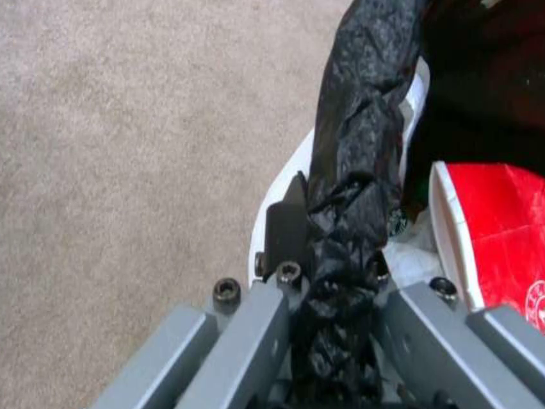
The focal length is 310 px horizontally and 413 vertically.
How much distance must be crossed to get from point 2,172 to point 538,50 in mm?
607

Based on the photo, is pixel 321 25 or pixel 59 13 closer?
pixel 59 13

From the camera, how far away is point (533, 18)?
0.507ft

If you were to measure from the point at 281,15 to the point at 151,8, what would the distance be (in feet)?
1.164

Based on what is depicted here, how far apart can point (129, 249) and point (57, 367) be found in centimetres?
13.4

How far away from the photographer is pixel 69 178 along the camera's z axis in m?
0.477

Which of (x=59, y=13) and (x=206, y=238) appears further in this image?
(x=59, y=13)

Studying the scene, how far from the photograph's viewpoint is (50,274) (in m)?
0.416

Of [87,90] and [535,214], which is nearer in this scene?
[535,214]

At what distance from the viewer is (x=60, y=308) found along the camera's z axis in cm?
40.4

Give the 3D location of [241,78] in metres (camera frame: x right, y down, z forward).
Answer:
(-0.070, -0.217, 0.720)

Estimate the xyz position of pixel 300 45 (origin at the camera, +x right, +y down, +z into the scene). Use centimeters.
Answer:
(7.6, -32.7, 85.3)

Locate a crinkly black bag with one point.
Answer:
(353, 160)

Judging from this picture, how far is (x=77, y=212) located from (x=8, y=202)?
8.6 cm

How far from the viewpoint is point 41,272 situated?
1.362 ft

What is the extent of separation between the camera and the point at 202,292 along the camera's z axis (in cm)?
47.2

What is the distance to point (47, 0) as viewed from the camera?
64.1 centimetres

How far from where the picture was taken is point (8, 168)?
0.462m
